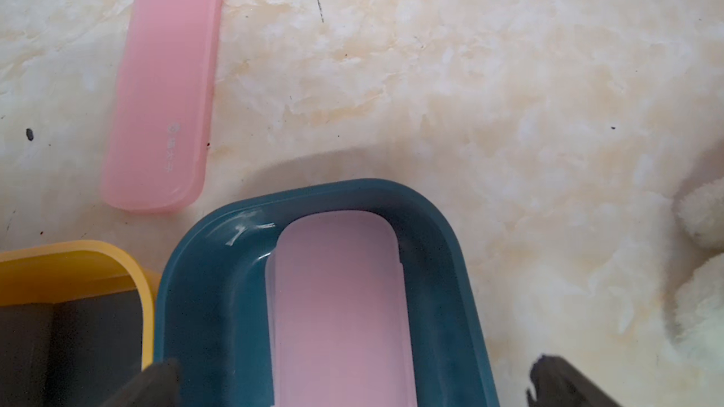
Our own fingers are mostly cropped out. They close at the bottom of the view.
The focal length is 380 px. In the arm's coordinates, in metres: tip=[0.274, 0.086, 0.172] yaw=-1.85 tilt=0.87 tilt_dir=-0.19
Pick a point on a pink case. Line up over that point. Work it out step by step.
Pink case: pixel (339, 341)
Spot straight below the gripper: (382, 370)
Gap right in the image ≈ -0.025 m
Gap up in the image ≈ 0.014 m
Image right, in the arm's axes = (cos(yaw), sin(yaw)) = (cos(-1.85), sin(-1.85)) = (-0.276, -0.961)
Image up, in the arm's axes = (-sin(yaw), cos(yaw)) = (0.961, -0.276)
Move = gap right · image right + gap up · image up = -0.025 · (-0.276, -0.961) + 0.014 · (0.961, -0.276) = (0.020, 0.020) m
Target = tip + move = (0.274, 0.086) + (0.020, 0.020) = (0.294, 0.106) m
Distance to move = √(0.020² + 0.020²) = 0.028 m
Lined up already (within 0.02 m)? 0.028 ≥ 0.02, so no
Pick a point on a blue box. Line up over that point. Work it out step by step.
Blue box: pixel (457, 267)
Spot straight below the gripper: (382, 370)
Gap right in the image ≈ 0.042 m
Gap up in the image ≈ 0.047 m
Image right, in the arm's axes = (cos(yaw), sin(yaw)) = (cos(-1.85), sin(-1.85)) = (-0.276, -0.961)
Image up, in the arm's axes = (-sin(yaw), cos(yaw)) = (0.961, -0.276)
Move = gap right · image right + gap up · image up = 0.042 · (-0.276, -0.961) + 0.047 · (0.961, -0.276) = (0.034, -0.053) m
Target = tip + move = (0.274, 0.086) + (0.034, -0.053) = (0.308, 0.033) m
Distance to move = √(0.034² + (-0.053)²) = 0.063 m
Lined up already (within 0.02 m)? 0.063 ≥ 0.02, so no
